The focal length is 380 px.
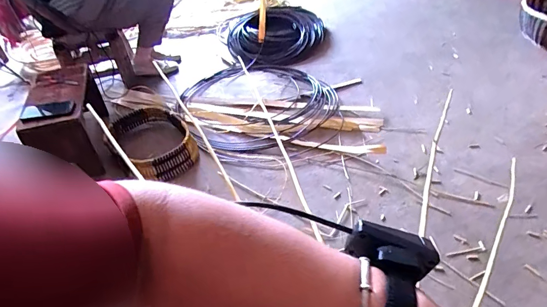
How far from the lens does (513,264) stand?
1041 millimetres

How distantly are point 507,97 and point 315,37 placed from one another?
101.2 centimetres

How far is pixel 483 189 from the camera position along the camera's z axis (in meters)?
1.265

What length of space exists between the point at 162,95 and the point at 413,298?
1.657 metres

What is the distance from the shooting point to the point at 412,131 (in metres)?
1.541

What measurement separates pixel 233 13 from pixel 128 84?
1109 mm

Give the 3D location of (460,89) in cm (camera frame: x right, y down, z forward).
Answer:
(85.5, -29.6, 174.8)

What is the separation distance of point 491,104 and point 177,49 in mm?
1754

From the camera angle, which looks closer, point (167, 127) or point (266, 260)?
point (266, 260)

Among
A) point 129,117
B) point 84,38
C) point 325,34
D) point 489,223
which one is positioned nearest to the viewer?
point 489,223

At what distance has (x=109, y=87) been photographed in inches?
75.77

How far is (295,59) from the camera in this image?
2.096 m

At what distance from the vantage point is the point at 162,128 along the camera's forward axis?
164.8 cm

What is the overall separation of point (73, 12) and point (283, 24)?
1.082 m

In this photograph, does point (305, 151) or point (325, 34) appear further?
point (325, 34)

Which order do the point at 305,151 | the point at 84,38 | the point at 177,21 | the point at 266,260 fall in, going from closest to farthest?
the point at 266,260 → the point at 305,151 → the point at 84,38 → the point at 177,21

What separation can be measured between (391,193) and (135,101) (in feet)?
4.140

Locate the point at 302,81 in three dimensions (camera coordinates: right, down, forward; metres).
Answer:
(0.140, -0.351, 1.850)

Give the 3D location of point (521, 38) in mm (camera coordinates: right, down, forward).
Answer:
(1358, -630, 2089)

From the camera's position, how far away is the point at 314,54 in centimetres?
204.8

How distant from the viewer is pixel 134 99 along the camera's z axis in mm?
1855

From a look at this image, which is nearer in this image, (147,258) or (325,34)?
(147,258)

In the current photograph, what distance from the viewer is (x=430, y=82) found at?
71.65 inches
